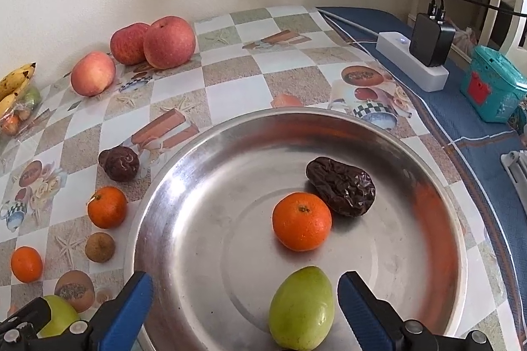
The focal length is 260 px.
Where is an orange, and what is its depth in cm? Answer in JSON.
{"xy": [301, 221], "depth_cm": 15.4}
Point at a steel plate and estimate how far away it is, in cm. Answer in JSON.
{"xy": [146, 226], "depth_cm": 17.0}
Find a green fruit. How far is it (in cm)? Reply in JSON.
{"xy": [301, 308], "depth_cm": 12.7}
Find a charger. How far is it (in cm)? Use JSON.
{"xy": [432, 40], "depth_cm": 19.5}
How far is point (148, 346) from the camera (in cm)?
12.7
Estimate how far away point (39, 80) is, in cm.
38.1
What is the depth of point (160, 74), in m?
0.308
